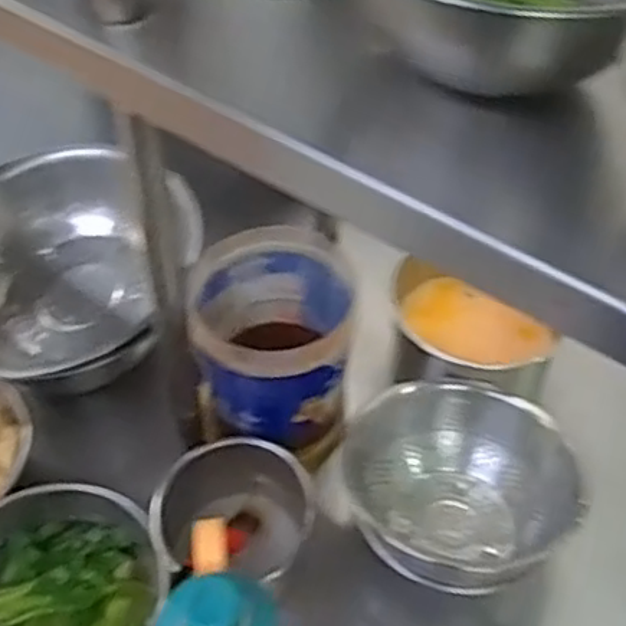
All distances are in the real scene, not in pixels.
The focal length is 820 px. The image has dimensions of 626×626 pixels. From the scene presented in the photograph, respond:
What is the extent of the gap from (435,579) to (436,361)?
0.205 m

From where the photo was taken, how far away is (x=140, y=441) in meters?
0.884

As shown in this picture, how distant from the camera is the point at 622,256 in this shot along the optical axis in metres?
0.412

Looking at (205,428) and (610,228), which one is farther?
(205,428)

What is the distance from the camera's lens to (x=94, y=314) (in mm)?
828

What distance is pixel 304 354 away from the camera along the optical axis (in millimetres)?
654

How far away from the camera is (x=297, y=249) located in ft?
2.433

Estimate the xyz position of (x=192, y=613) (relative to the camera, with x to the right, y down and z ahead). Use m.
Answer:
(-0.063, 0.159, 0.471)

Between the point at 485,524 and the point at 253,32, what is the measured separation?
0.449m

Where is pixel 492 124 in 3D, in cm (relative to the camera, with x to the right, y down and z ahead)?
(9.1, -9.5, 40.3)

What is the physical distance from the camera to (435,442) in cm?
71.5

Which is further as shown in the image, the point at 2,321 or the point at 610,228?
the point at 2,321

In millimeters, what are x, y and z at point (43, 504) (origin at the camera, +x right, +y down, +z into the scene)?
(-216, 152, 711)

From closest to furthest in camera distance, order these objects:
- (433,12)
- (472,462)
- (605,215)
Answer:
(433,12), (605,215), (472,462)

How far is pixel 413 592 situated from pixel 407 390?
0.727 feet

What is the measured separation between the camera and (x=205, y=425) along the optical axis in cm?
72.6

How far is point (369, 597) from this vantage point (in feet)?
2.634

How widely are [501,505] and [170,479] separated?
0.270m

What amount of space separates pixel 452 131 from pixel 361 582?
523 mm

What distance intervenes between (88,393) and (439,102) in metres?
0.563

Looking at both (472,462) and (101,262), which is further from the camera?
(101,262)

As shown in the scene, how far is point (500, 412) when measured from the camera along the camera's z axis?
695mm

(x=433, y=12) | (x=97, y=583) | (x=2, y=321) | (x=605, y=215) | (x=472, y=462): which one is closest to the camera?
(x=433, y=12)
